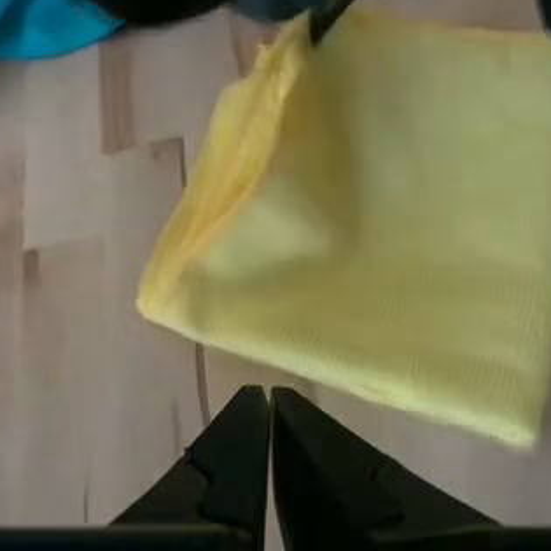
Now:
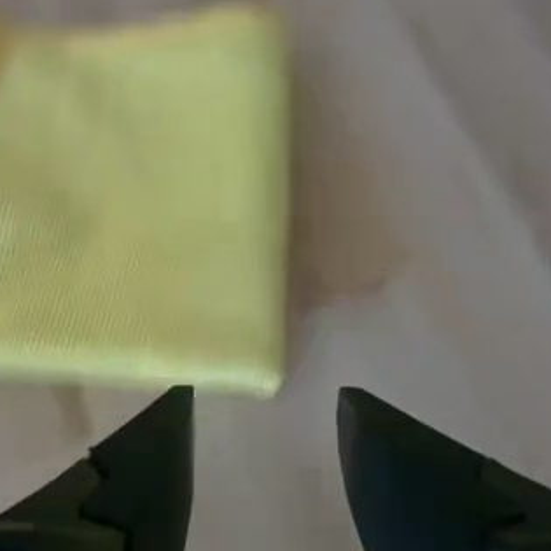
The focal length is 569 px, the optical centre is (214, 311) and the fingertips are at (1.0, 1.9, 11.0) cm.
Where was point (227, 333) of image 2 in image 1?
[493, 381]
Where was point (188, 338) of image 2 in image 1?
[447, 373]
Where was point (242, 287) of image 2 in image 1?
[517, 338]
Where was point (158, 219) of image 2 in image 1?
[437, 248]
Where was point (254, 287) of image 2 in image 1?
[526, 338]
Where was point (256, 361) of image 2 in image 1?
[516, 413]
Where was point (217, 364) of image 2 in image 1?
[474, 405]
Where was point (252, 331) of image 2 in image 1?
[519, 384]
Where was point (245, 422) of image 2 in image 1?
[483, 465]
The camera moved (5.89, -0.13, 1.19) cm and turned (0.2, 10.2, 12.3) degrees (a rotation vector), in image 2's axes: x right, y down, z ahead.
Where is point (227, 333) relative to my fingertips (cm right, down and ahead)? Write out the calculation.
In image 1: (493, 381)
Lens distortion: small
Without the rotation = (493, 381) rotated by (-0.2, -10.2, -12.3) degrees = (385, 332)
Shift in x = 385 - 227 = 158 px
Pixels from centre = 385 - 214 = 171 px
Depth = (focal length * move right - pixels from centre * move ahead) / shift = (569 * 5.89 - 171 * 1.19) / 158 = (3351.41 - 203.49) / 158 = 3147.92 / 158 = 19.9 cm
Right of the camera = (x - centre x) * depth / focal length = (227 - 214) * 19.9 / 569 = 0.5 cm
Down from the camera = (y - centre y) * depth / focal length = (333 - 311) * 19.9 / 569 = 0.8 cm
From the fingertips = (right, down, depth) - fingertips = (0.5, 0.8, 19.9) - (1.0, 1.9, 11.0) = (-0.5, -1.1, 8.9) cm
Would the fingertips close on that exact spot? no
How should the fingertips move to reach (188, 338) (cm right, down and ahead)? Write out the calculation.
In image 1: (447, 373)
Lens distortion: small
Without the rotation = (447, 373) rotated by (-0.2, -10.2, -12.3) degrees = (344, 334)
Shift in x = 344 - 188 = 156 px
Pixels from centre = 344 - 214 = 130 px
Depth = (focal length * move right - pixels from centre * move ahead) / shift = (569 * 5.89 - 130 * 1.19) / 156 = (3351.41 - 154.7) / 156 = 3196.71 / 156 = 20.5 cm
Right of the camera = (x - centre x) * depth / focal length = (188 - 214) * 20.5 / 569 = -0.9 cm
Down from the camera = (y - centre y) * depth / focal length = (338 - 311) * 20.5 / 569 = 1.0 cm
From the fingertips = (right, down, depth) - fingertips = (-0.9, 1.0, 20.5) - (1.0, 1.9, 11.0) = (-1.9, -0.9, 9.5) cm
Would the fingertips close on that exact spot? no
